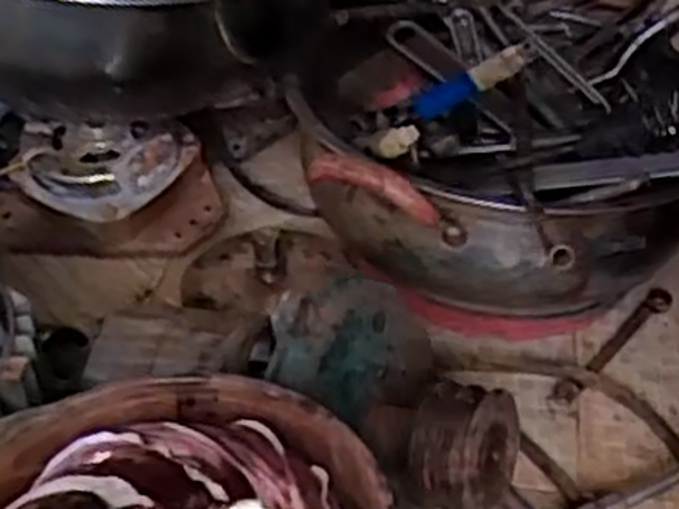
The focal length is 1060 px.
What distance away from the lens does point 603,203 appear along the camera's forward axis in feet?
2.023

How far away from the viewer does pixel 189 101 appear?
730 mm

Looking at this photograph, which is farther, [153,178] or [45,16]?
[153,178]

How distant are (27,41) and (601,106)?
0.425m

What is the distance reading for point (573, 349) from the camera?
739mm

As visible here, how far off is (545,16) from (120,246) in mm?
380

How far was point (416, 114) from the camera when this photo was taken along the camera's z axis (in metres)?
0.723

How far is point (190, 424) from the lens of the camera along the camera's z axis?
0.441m

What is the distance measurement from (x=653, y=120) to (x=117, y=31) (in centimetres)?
31.6

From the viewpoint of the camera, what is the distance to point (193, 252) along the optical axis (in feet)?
2.698

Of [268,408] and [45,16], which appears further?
[45,16]

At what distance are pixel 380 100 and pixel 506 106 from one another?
0.374ft

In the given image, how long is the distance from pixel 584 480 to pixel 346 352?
0.203 metres

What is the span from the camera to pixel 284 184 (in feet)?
2.948

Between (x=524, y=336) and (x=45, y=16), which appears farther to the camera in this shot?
(x=524, y=336)

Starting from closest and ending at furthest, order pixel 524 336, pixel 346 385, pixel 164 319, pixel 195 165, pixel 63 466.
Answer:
pixel 63 466 → pixel 346 385 → pixel 164 319 → pixel 524 336 → pixel 195 165

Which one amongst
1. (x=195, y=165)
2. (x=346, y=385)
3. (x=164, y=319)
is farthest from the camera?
(x=195, y=165)

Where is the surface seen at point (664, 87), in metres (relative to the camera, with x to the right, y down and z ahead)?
(0.264, -0.136, 0.844)

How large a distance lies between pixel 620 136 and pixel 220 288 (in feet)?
0.967

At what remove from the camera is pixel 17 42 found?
64.5 centimetres

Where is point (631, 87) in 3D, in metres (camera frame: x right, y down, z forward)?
(0.235, -0.134, 0.838)

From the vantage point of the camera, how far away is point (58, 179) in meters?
0.781

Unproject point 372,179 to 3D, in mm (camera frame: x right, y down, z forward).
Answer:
(19, -42, 598)
